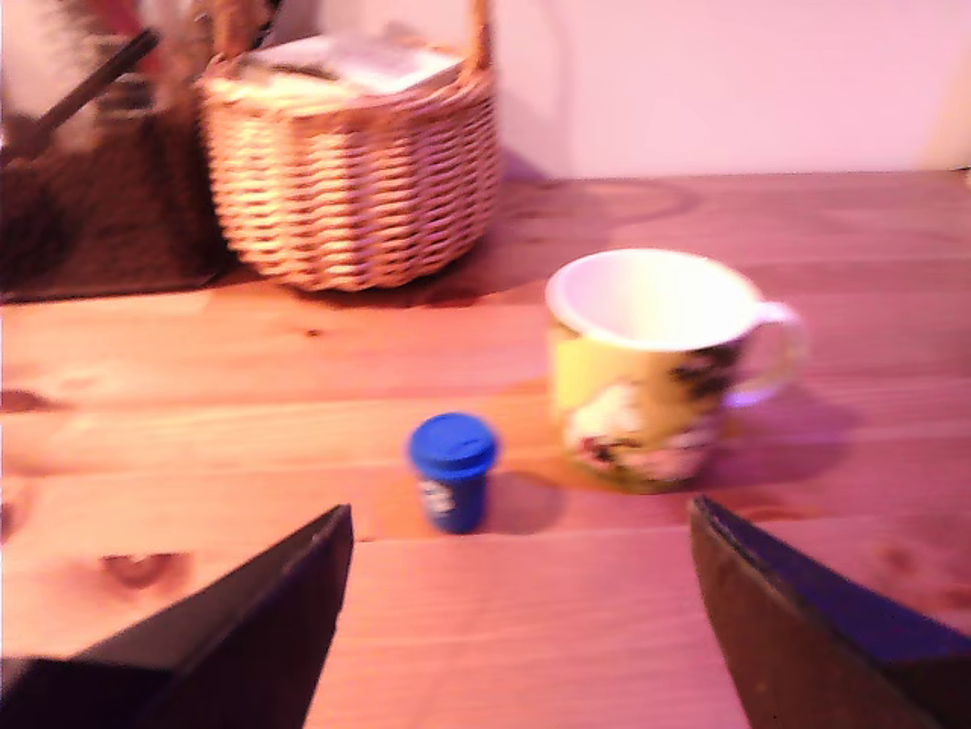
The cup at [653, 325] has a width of 4.3 in.
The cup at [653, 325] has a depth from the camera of 12.3 in.
